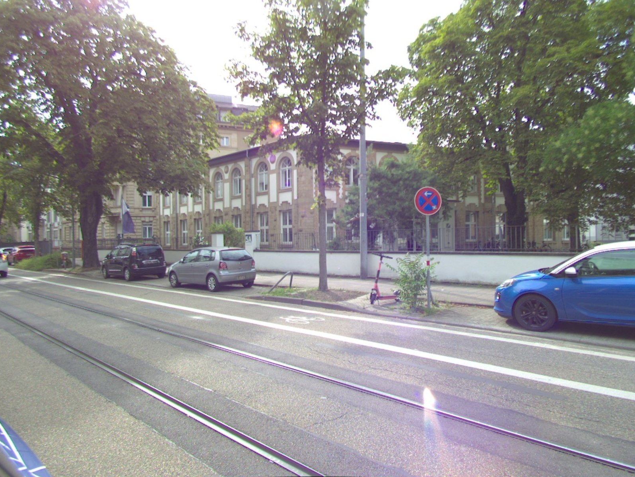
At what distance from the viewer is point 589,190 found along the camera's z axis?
18054 mm

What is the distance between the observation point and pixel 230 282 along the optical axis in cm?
1297

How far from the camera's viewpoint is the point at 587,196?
1660cm

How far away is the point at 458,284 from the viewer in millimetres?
12301

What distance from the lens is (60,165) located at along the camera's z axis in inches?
901

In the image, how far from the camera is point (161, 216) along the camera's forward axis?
38.4 metres

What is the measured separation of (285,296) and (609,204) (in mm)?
16002

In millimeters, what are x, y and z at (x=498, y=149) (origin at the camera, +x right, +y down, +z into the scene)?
(10507, -5017, 22937)

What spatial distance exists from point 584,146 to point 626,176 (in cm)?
325

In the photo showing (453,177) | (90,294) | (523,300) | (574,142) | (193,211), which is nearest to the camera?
(523,300)

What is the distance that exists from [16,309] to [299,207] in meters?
17.4

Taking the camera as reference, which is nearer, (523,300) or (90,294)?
(523,300)

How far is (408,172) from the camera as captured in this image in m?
20.0

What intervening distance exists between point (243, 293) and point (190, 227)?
24083 mm

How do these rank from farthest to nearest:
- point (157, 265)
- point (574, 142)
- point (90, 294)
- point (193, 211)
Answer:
point (193, 211) > point (157, 265) > point (574, 142) > point (90, 294)

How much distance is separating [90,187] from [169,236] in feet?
51.6

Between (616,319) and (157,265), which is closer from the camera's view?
(616,319)

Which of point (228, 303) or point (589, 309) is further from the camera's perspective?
point (228, 303)

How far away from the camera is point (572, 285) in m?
6.32

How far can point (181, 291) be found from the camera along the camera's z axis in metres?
14.2

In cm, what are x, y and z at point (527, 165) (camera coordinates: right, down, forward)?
(1126, -378, 2117)

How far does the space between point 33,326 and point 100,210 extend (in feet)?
60.6

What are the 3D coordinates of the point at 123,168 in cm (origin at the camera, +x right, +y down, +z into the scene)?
(-1035, -363, 2111)
